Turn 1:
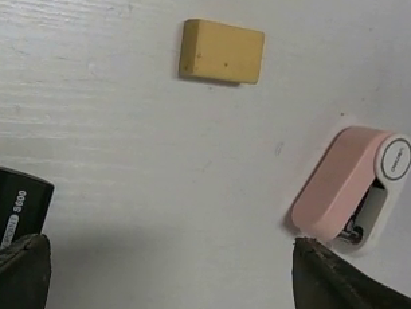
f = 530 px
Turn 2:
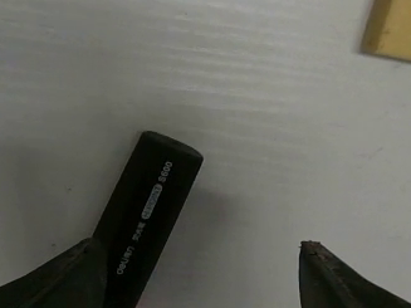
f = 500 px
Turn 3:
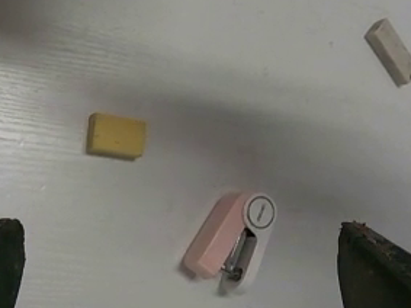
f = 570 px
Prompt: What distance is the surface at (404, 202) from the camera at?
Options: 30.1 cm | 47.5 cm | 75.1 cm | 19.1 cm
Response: 47.5 cm

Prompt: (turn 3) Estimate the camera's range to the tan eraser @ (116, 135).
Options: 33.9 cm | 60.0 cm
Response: 33.9 cm

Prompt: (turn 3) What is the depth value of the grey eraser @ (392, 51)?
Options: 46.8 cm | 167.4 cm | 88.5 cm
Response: 46.8 cm

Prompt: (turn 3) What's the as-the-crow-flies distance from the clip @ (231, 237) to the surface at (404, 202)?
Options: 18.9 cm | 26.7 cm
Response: 18.9 cm

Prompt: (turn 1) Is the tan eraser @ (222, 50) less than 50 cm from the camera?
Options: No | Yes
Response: Yes

